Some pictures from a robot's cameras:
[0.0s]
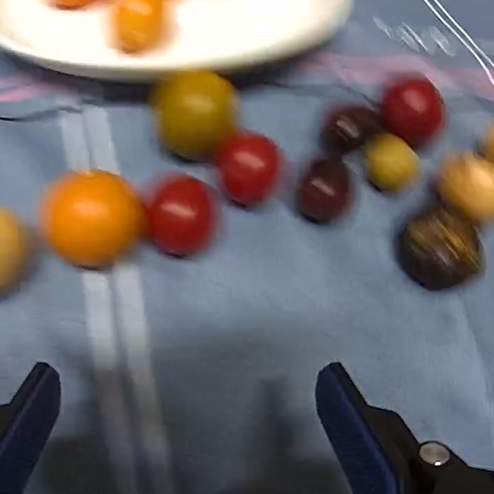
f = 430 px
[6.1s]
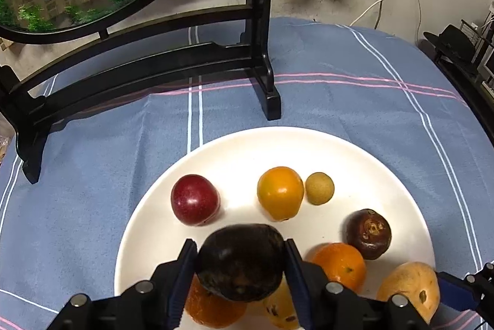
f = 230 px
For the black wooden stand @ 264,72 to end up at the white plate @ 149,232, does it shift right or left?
left
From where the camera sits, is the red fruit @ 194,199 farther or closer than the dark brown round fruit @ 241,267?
farther
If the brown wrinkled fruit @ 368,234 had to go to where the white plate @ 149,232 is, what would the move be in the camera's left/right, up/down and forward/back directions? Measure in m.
left: 0.170 meters / up: 0.001 meters / forward: 0.014 meters
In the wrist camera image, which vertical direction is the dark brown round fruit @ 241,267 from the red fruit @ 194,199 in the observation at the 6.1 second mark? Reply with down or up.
down
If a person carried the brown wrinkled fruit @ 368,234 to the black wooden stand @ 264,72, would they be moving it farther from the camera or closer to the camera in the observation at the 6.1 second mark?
farther
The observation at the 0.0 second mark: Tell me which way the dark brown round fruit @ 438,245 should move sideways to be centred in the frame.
left
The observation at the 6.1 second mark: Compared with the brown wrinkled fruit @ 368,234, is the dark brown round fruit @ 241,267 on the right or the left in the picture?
left
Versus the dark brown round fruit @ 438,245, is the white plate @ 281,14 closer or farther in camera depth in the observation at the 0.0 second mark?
farther
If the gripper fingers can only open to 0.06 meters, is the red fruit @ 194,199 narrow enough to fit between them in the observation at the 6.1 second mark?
yep
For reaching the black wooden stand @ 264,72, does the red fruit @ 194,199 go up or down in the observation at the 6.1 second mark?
up
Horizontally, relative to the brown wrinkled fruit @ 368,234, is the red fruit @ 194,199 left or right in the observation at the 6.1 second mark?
left
